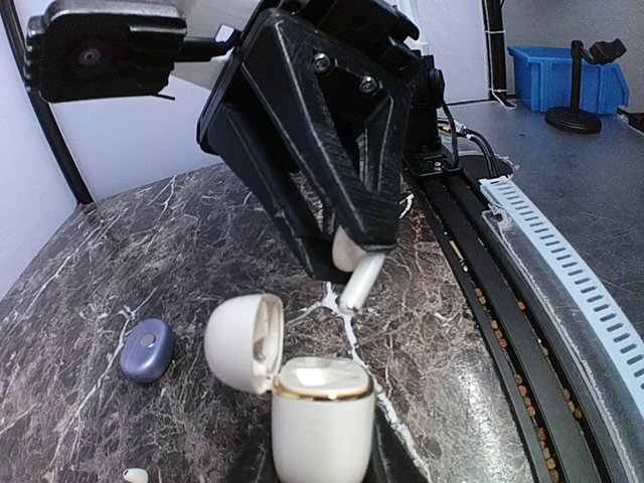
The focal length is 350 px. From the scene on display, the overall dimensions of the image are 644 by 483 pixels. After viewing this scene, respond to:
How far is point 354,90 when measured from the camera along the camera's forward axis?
0.12m

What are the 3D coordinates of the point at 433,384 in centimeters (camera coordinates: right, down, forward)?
(8.1, 9.6, 21.1)

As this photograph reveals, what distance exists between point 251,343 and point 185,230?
16.63 inches

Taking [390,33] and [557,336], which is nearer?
[390,33]

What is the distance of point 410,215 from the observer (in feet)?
1.22

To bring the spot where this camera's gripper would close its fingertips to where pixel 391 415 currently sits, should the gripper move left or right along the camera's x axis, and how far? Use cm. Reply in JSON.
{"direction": "right", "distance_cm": 4.8}

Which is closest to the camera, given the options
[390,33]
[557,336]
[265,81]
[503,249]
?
[265,81]

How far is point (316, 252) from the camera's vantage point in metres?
0.10

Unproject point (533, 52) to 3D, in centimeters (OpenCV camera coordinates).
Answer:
(42.6, -36.8, 50.3)

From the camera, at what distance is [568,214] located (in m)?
0.30

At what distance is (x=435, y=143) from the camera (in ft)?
1.51

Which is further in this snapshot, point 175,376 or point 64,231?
point 64,231

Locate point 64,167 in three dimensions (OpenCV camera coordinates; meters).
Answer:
(-0.616, -0.187, 0.688)

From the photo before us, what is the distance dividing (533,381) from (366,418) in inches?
7.71

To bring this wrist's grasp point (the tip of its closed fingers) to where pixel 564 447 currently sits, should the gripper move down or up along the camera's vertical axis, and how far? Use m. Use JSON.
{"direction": "down", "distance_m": 0.070}

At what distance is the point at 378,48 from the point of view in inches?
4.86

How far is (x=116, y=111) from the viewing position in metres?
0.64

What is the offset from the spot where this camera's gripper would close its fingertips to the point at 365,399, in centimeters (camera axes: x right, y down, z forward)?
(0.8, -2.3, -3.0)

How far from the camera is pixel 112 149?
2.289 ft

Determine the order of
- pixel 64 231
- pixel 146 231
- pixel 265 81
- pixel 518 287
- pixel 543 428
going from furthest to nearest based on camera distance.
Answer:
pixel 64 231 → pixel 146 231 → pixel 518 287 → pixel 543 428 → pixel 265 81

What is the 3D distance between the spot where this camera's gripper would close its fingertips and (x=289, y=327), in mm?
192

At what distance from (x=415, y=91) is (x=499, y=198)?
0.565 ft

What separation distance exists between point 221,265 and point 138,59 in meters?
0.30

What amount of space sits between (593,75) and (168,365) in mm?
801

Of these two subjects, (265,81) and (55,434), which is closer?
(265,81)

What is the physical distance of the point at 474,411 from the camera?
18.6 centimetres

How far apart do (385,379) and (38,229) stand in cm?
76.8
